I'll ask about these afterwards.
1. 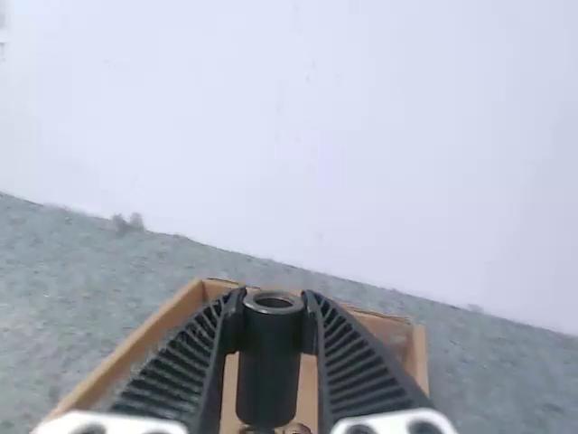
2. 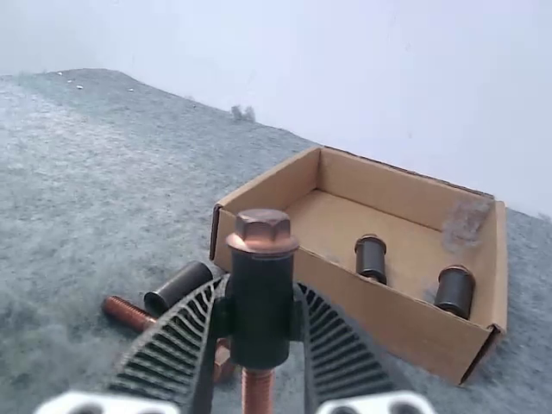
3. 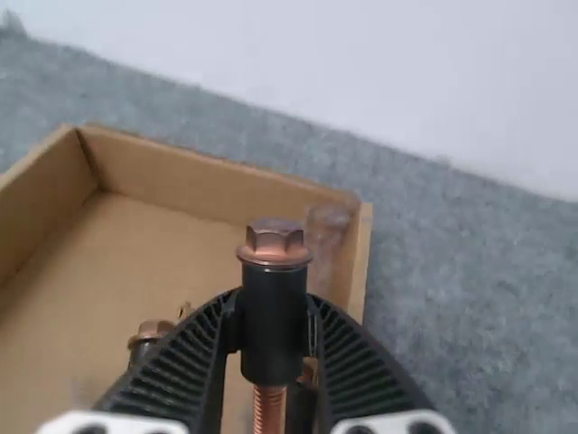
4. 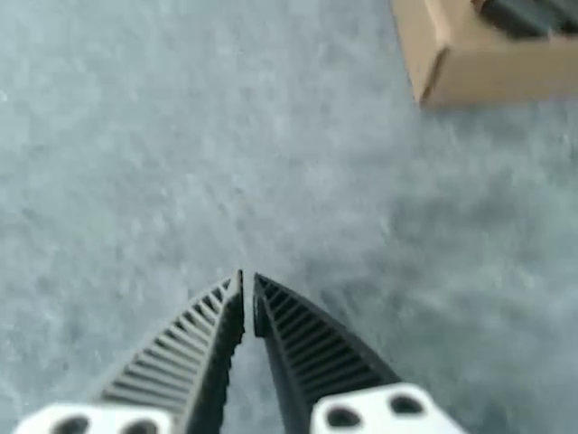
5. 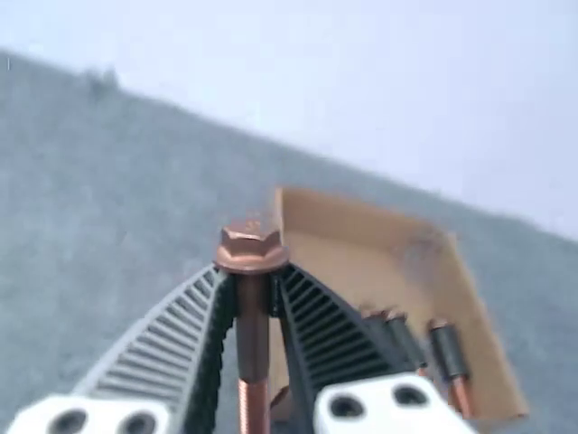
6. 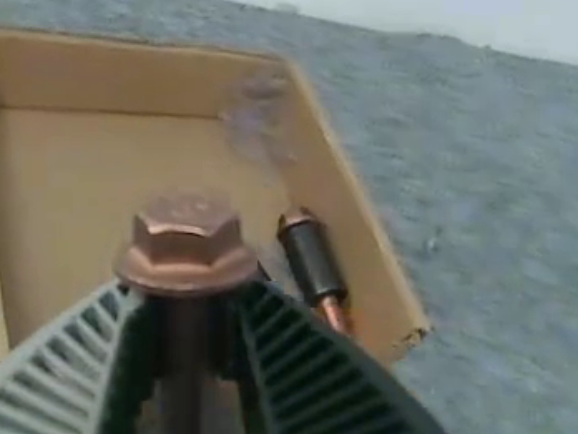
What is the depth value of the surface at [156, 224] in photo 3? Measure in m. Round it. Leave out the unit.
0.26
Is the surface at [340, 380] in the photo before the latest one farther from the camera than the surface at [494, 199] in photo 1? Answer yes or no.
No
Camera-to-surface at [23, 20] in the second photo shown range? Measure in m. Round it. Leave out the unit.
0.75
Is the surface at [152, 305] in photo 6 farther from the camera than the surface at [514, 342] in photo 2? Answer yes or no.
No
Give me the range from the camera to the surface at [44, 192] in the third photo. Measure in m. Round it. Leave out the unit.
0.24
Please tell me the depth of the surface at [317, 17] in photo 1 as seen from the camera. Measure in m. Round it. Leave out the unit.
0.35
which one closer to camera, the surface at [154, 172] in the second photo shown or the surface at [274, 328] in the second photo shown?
surface at [274, 328] in the second photo shown
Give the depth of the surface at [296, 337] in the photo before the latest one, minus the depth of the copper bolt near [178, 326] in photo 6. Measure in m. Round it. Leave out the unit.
-0.02
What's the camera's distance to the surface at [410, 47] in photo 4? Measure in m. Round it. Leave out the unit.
0.20
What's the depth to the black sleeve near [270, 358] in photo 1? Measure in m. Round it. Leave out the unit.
0.12
